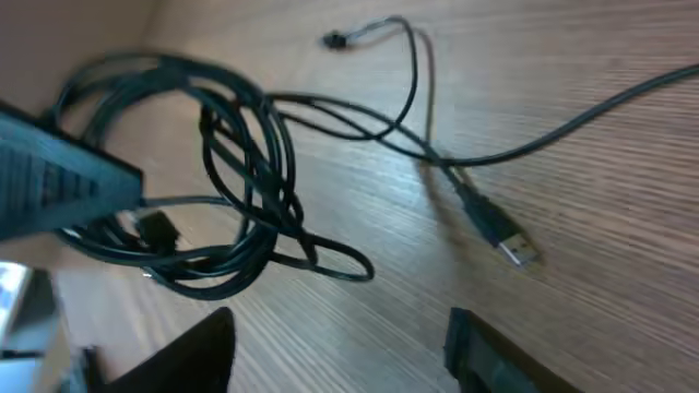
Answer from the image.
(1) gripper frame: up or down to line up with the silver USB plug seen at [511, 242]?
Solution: down
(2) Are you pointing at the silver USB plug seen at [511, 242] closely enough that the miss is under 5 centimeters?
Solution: no
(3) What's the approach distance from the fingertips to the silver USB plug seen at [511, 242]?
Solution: 8 centimeters
